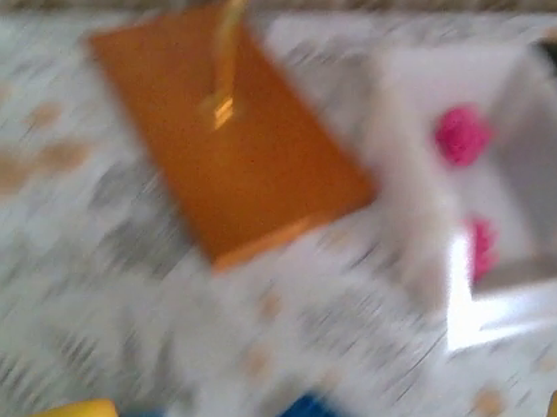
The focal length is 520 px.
Pixel (275, 369) appears at a camera distance of 279 mm.
The camera sees pixel (550, 14) at a depth of 538 mm.
Pixel (394, 75) lies at roughly 310 mm from the camera.
Comparing how far pixel (401, 128) and pixel (184, 116) are from the camera, the nearer is pixel (401, 128).
The distance from pixel (550, 14) to pixel (299, 378) is 485 mm.
Pixel (167, 280) has a depth from the camera of 305 mm.
